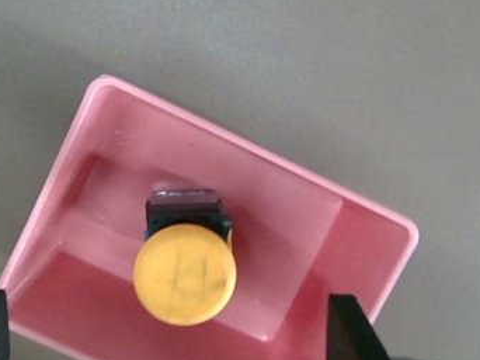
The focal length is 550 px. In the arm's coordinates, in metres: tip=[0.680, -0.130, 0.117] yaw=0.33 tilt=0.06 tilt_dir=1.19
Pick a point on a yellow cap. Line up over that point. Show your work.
Yellow cap: at (184, 279)
Where the gripper would land: (174, 262)
Error right in the picture ≈ 0.004 m
Error up in the picture ≈ -0.007 m
Picture right, in the arm's axes = (cos(yaw), sin(yaw)) = (cos(0.33), sin(0.33)) = (0.946, 0.324)
Picture up, in the arm's axes = (-sin(yaw), cos(yaw)) = (-0.324, 0.946)
Move = error right * picture right + error up * picture up = 0.004 * (0.946, 0.324) + (-0.007) * (-0.324, 0.946) = (0.006, -0.005) m
Goal = tip + move = (0.680, -0.130) + (0.006, -0.005) = (0.686, -0.135) m
Distance to move = sqrt(0.006^2 + (-0.005)^2) = 0.008 m
Lined up to begin with (within 0.02 m)? 0.008 < 0.02, so yes
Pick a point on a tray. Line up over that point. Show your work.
Tray: at (361, 246)
Where the gripper would land: (174, 262)
Error right in the picture ≈ 0.085 m
Error up in the picture ≈ -0.010 m, after correcting for the viewing angle (in raw pixels, the point is above the landing spot)
Picture right, in the arm's axes = (cos(yaw), sin(yaw)) = (cos(0.33), sin(0.33)) = (0.946, 0.324)
Picture up, in the arm's axes = (-sin(yaw), cos(yaw)) = (-0.324, 0.946)
Move = error right * picture right + error up * picture up = 0.085 * (0.946, 0.324) + (-0.010) * (-0.324, 0.946) = (0.084, 0.018) m
Goal = tip + move = (0.680, -0.130) + (0.084, 0.018) = (0.764, -0.112) m
Distance to move = sqrt(0.084^2 + 0.018^2) = 0.086 m
Lined up to begin with (within 0.02 m)? 0.086 >= 0.02, so no
